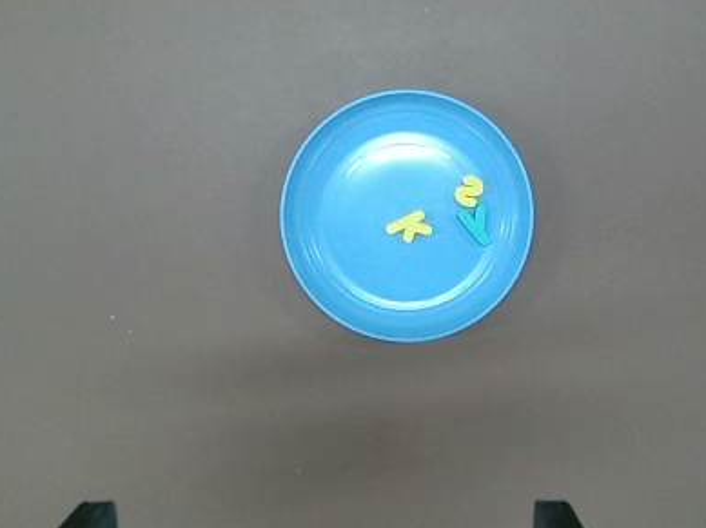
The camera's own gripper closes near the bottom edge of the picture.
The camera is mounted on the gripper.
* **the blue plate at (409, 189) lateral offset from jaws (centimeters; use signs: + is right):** +3.9
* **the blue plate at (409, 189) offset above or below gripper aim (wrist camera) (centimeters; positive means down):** -7.6
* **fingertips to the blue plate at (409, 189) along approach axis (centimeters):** 40.7
